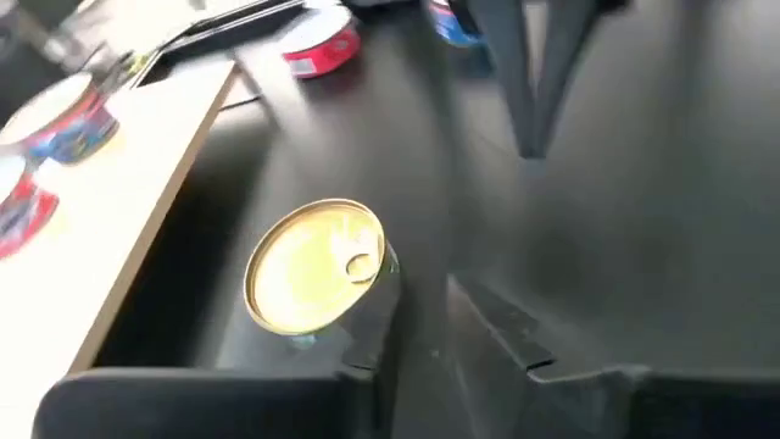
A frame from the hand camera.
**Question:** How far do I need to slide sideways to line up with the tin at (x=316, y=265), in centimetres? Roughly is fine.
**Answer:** left by 5 cm

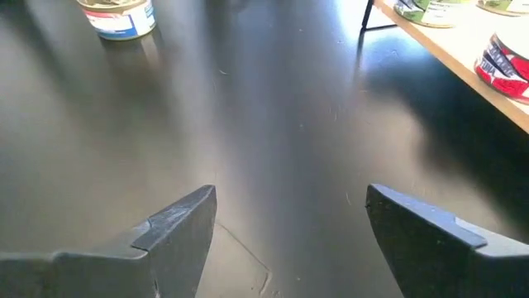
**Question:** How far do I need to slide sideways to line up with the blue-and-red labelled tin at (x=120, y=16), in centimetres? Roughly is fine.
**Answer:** left by 19 cm

